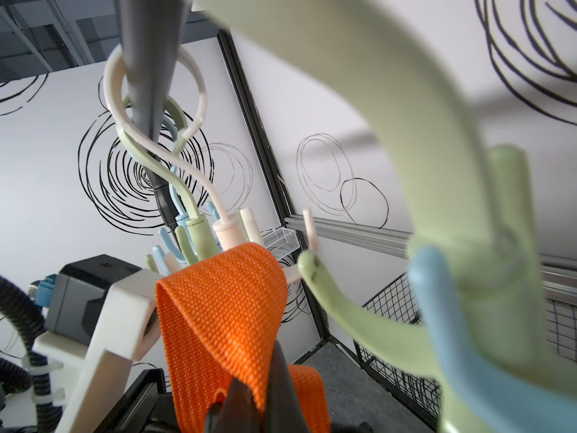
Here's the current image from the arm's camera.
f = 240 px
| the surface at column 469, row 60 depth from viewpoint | 0.29 meters |
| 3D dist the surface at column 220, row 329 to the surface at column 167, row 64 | 0.09 meters |
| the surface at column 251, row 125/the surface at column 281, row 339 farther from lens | the surface at column 281, row 339 |
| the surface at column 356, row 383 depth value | 0.69 meters |
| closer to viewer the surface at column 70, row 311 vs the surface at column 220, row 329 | the surface at column 220, row 329 |
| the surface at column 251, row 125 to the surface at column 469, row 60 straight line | 0.51 meters |
